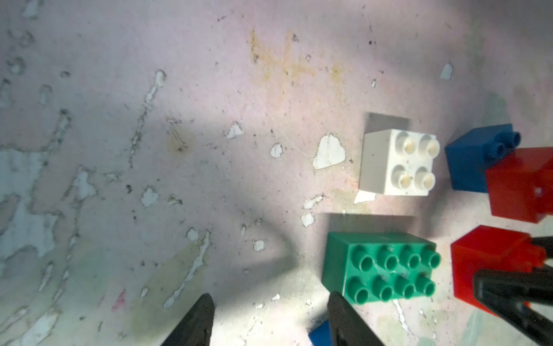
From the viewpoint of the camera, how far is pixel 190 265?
0.095 m

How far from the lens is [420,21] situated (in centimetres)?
11.5

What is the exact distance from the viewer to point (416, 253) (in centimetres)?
10.9

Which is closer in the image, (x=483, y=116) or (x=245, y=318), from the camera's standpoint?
(x=245, y=318)

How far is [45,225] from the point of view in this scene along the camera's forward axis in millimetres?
78

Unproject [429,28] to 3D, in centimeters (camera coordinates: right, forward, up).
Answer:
(9.6, 11.8, 8.9)

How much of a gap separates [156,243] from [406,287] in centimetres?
13.1

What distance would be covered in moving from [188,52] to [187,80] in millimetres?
11

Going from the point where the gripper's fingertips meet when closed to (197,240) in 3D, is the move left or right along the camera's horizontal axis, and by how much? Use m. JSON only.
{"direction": "left", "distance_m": 0.036}

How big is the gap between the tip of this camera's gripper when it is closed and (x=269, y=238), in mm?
25

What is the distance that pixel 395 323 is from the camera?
14.0 cm

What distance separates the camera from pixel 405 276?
11.1cm

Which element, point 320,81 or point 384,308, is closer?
point 320,81

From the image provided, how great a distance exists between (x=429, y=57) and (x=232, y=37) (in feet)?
0.395

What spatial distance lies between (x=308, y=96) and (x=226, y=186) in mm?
61

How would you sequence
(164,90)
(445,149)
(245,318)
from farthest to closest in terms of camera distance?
(445,149) > (245,318) > (164,90)

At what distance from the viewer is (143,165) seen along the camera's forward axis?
0.085 metres

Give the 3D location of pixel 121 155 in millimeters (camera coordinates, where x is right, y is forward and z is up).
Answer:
(-63, 82, 12)

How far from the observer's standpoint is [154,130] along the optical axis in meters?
0.085

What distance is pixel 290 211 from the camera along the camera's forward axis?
107 millimetres

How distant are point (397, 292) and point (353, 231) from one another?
0.123 ft

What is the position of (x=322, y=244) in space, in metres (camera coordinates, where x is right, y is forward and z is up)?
(0.030, 0.115, -0.033)

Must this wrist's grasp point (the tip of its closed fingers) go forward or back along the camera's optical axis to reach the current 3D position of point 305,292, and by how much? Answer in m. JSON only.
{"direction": "forward", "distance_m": 0.020}

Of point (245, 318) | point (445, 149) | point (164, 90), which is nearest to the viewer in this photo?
point (164, 90)

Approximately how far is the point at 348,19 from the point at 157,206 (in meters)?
0.131

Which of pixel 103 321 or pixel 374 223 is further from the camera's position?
pixel 374 223

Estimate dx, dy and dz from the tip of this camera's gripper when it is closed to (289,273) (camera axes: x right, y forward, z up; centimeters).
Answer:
(1.0, 1.6, 0.3)
